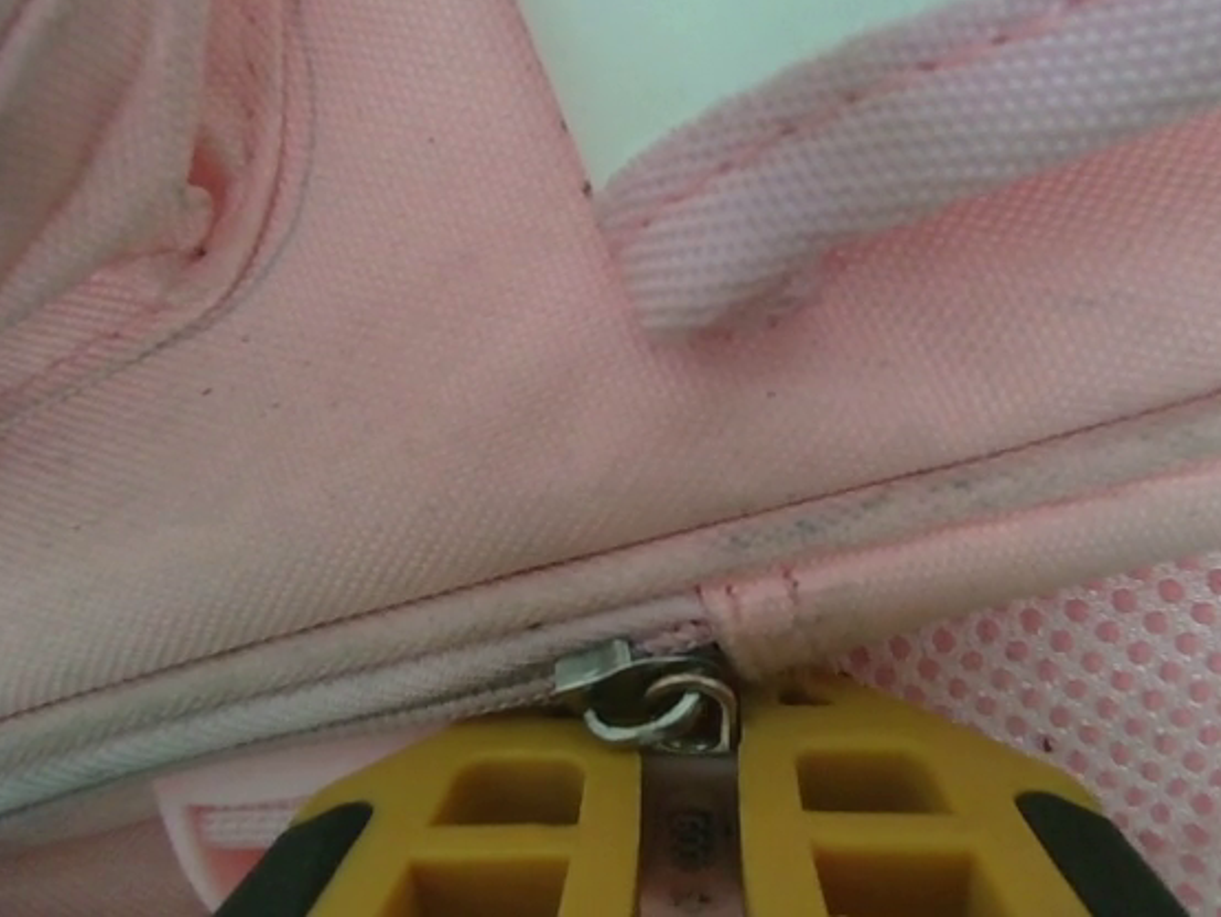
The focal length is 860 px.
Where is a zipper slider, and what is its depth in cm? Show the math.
Location: (671, 706)
Opposite edges: (554, 686), (738, 708)
Size in the image = √((738 − 554)² + (708 − 686)²) = 185 px
Real size ≈ 1.5 cm
Distance from the camera = focal length × real size / size in the image = 860 × 1.5 / 185 = 7.0 cm
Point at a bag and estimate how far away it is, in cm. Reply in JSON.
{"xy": [984, 316], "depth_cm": 6.7}
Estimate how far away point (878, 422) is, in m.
0.068
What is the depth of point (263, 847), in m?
0.084
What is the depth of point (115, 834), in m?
0.086
